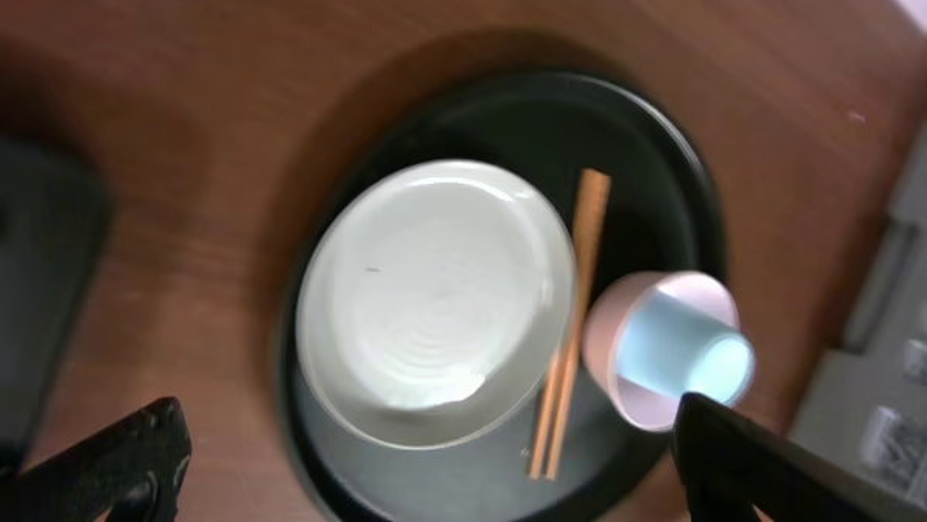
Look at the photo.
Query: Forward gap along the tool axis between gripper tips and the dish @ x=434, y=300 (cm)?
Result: 20.8 cm
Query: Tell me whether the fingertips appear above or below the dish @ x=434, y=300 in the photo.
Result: below
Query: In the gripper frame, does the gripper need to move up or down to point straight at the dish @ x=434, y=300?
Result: down
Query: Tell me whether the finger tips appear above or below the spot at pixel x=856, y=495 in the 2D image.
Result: above
